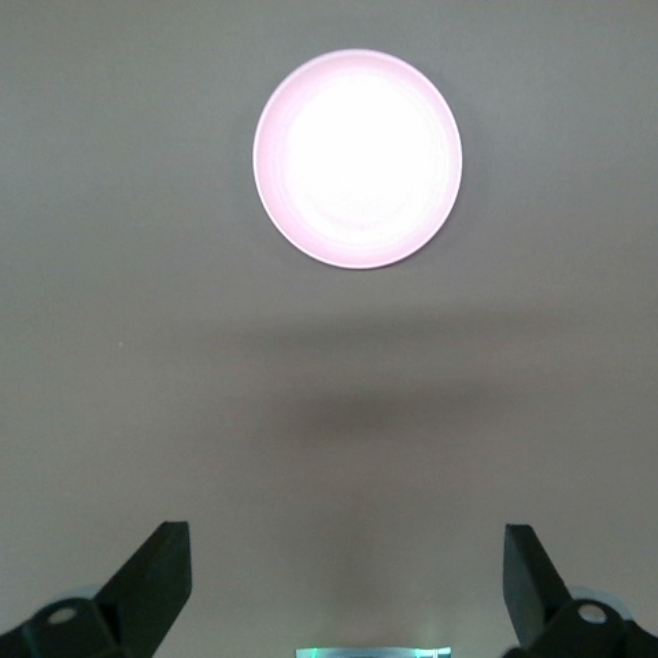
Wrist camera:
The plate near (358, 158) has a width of 0.201 m.
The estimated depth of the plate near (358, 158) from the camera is 0.520 m.
